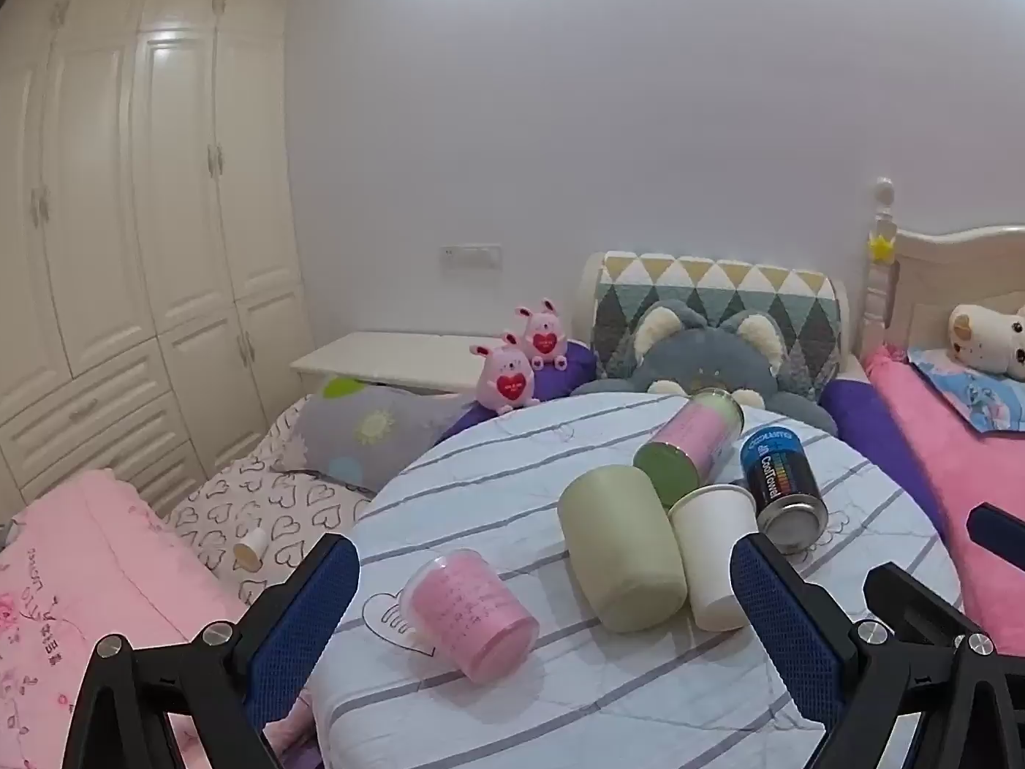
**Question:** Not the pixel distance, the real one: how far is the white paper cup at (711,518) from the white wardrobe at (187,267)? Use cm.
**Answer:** 187.3

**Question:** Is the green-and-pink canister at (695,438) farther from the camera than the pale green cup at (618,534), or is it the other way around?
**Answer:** green-and-pink canister

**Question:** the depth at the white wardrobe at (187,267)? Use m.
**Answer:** 1.274

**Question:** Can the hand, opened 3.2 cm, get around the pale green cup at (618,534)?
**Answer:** No

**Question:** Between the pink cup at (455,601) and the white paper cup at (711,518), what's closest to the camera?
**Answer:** pink cup

